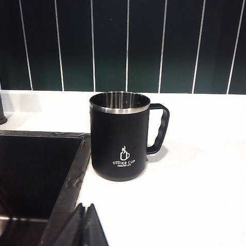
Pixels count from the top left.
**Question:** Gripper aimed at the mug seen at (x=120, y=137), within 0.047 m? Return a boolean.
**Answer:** False

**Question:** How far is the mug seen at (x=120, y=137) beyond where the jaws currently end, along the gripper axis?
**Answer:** 18.3 cm in the pointing direction.

